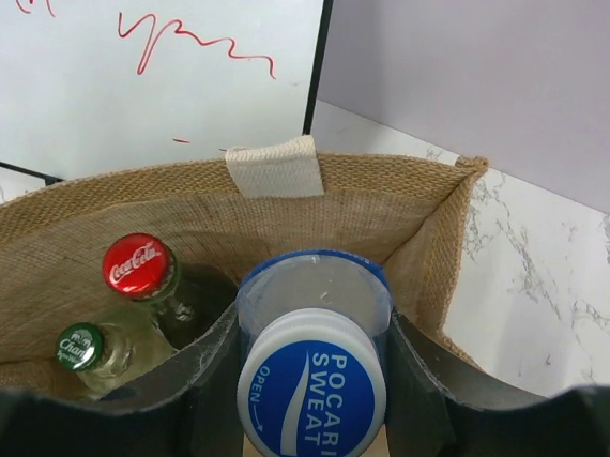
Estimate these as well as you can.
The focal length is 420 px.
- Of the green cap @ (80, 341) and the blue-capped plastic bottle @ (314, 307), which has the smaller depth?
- Of the two, the green cap @ (80, 341) and the blue-capped plastic bottle @ (314, 307), the one nearest the camera is the blue-capped plastic bottle.
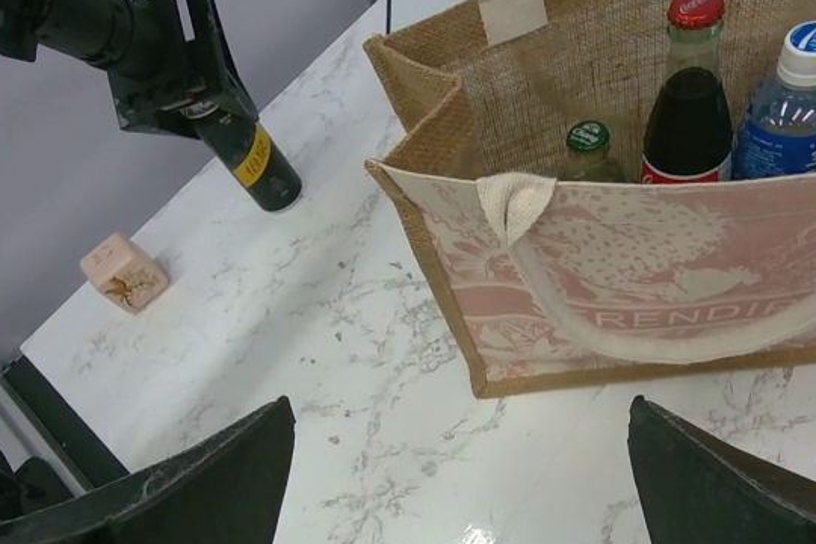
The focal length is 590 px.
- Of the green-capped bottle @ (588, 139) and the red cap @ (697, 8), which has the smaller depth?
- Of the two, the green-capped bottle @ (588, 139) and the red cap @ (697, 8), the one nearest the camera is the red cap.
